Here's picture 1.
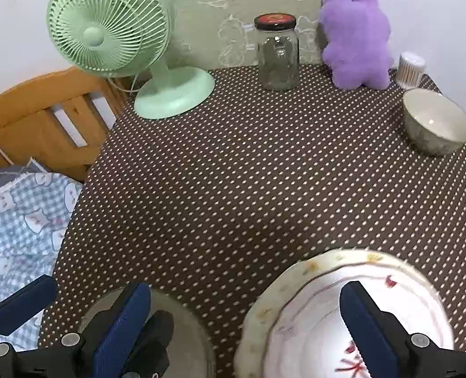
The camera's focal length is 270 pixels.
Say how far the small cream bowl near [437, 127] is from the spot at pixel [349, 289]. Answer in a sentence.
Going straight from the small cream bowl near [437, 127] to the spot at pixel [349, 289] covers 405mm.

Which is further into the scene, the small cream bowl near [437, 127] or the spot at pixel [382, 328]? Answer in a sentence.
Between the small cream bowl near [437, 127] and the spot at pixel [382, 328], the more distant from the lens is the small cream bowl near [437, 127].

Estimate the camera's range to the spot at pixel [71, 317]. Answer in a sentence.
Looking through the camera, the spot at pixel [71, 317] is about 285mm away.

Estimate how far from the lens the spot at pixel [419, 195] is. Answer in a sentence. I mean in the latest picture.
The distance between the lens and the spot at pixel [419, 195] is 310mm.

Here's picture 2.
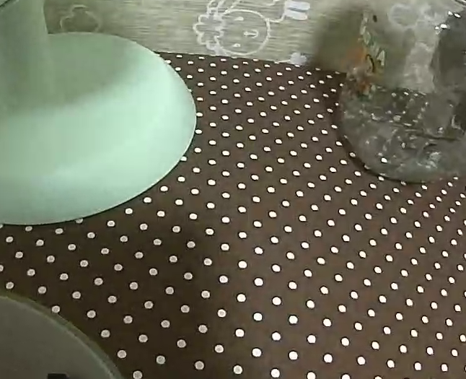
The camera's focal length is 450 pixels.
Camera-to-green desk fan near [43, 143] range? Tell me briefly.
The green desk fan near [43, 143] sits 219mm from the camera.

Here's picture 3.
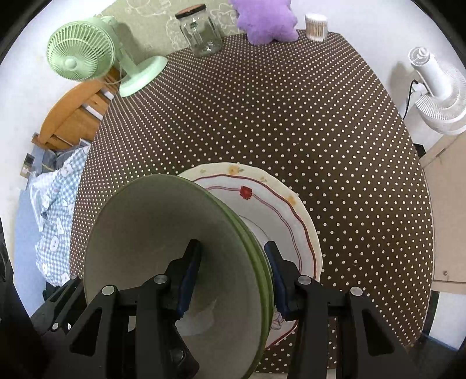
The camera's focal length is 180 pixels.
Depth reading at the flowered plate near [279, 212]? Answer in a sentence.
The camera sees the flowered plate near [279, 212] at a depth of 160mm.

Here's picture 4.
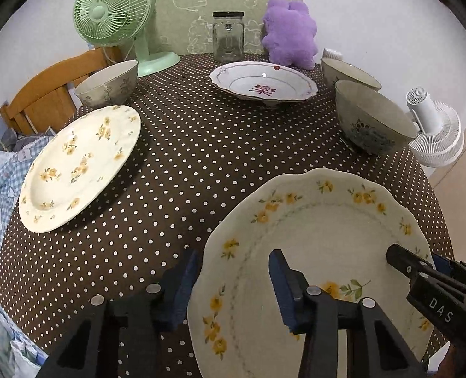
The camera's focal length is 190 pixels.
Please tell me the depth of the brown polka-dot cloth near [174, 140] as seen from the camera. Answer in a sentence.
The range from the camera to the brown polka-dot cloth near [174, 140] is 224mm.

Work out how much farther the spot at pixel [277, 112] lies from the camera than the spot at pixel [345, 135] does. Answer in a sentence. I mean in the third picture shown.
The camera's distance to the spot at pixel [277, 112] is greater than its distance to the spot at pixel [345, 135] by 37mm.

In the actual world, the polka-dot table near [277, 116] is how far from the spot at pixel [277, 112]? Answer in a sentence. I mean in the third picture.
The 3D distance between the polka-dot table near [277, 116] and the spot at pixel [277, 112] comes to 9mm.

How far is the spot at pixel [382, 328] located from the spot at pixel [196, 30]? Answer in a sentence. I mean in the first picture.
The estimated distance from the spot at pixel [196, 30] to the spot at pixel [382, 328] is 599mm.

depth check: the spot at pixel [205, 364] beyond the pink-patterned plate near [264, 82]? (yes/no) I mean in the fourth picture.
No

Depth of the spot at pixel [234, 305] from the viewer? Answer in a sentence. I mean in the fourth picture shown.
The camera is separated from the spot at pixel [234, 305] by 108mm.

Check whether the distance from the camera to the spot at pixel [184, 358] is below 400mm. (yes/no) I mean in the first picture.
Yes

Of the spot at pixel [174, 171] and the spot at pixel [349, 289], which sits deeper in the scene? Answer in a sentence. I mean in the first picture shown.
For the spot at pixel [174, 171] versus the spot at pixel [349, 289], the deeper object is the spot at pixel [174, 171].

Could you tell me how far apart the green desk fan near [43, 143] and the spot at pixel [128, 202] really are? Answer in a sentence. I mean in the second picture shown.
From the green desk fan near [43, 143] to the spot at pixel [128, 202] it is 55mm.

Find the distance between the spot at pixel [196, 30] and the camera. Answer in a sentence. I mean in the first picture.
The distance from the camera to the spot at pixel [196, 30] is 509mm.

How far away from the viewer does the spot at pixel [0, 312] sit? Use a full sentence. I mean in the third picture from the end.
The distance between the camera and the spot at pixel [0, 312] comes out to 105mm.

